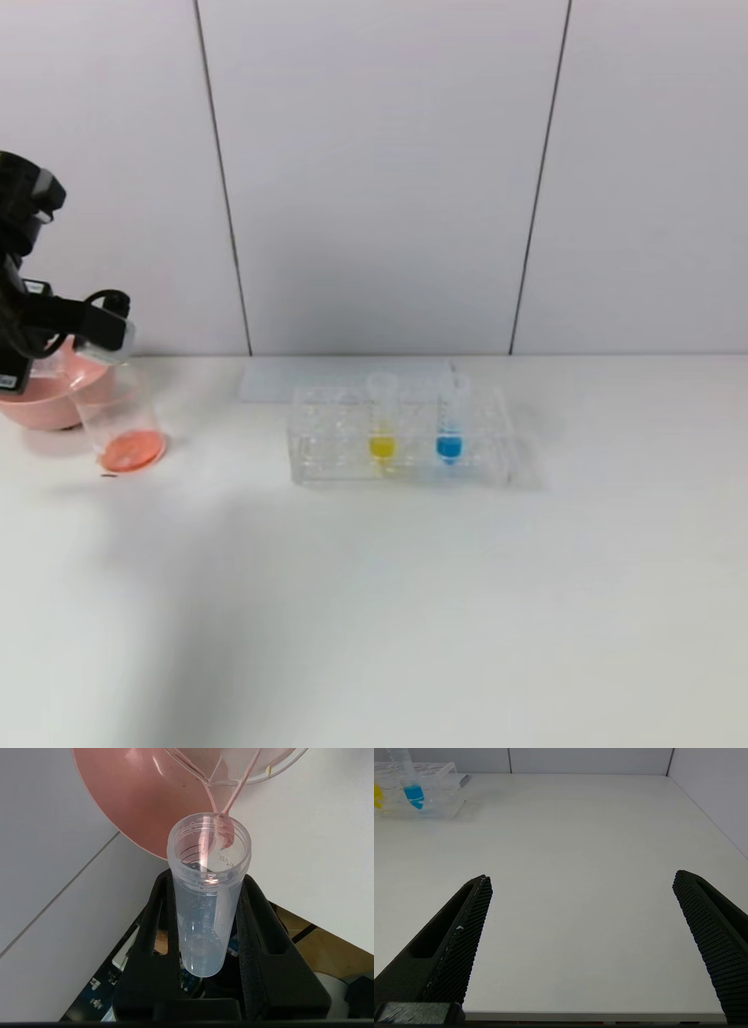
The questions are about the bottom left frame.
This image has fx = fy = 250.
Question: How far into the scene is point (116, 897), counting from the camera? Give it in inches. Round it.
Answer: around 22 inches

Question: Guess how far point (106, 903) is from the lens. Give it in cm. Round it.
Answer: around 53 centimeters

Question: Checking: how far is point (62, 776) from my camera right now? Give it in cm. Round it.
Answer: around 29 centimeters

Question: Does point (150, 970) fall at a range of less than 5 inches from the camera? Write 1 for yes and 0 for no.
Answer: 1

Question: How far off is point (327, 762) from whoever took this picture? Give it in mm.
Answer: around 186 millimeters

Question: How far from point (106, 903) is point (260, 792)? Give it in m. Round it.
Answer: around 0.40 meters

